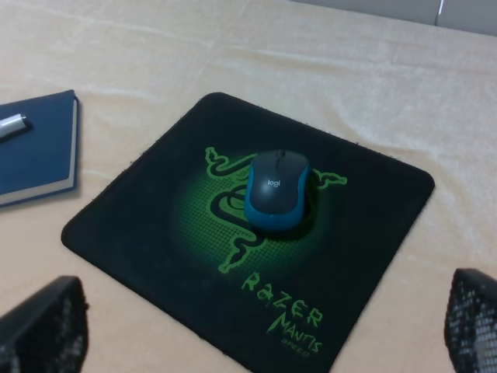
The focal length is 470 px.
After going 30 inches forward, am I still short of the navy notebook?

no

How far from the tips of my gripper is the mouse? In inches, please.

12.2 inches

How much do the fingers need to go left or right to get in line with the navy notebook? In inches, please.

8.7 inches left

